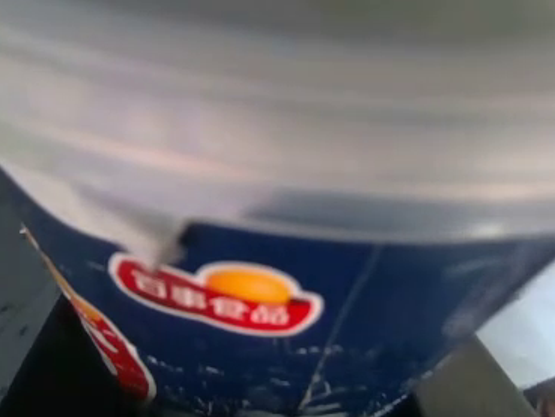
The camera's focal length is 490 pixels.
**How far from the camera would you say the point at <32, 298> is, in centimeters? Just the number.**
20.1

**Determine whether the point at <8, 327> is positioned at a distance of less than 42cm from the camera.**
Yes.

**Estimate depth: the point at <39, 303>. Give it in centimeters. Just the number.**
20.9

